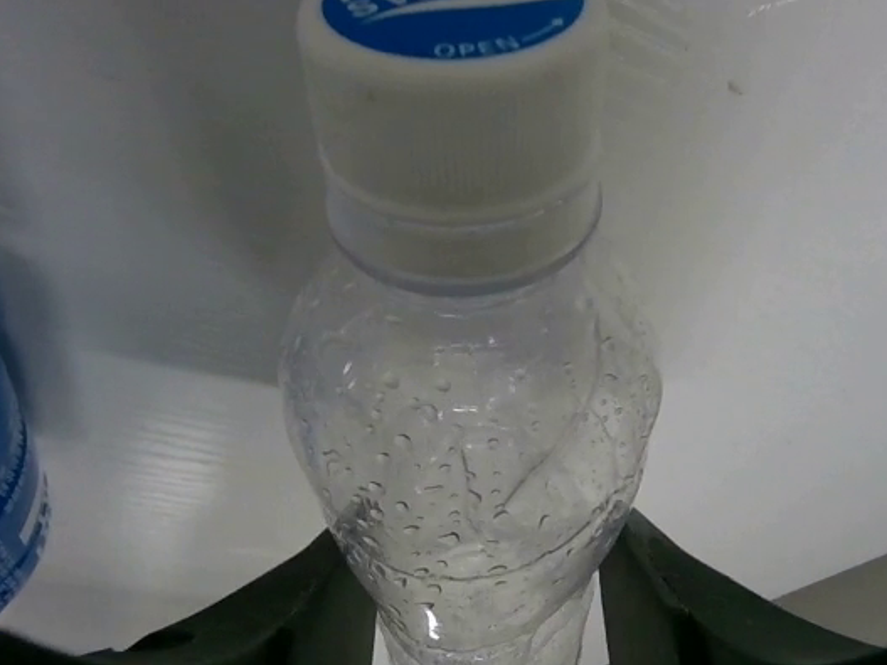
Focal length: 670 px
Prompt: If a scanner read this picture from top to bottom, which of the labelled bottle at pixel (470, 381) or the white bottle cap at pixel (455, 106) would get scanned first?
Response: The white bottle cap.

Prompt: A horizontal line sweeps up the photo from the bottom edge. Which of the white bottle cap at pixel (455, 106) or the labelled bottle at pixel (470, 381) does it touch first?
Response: The labelled bottle.

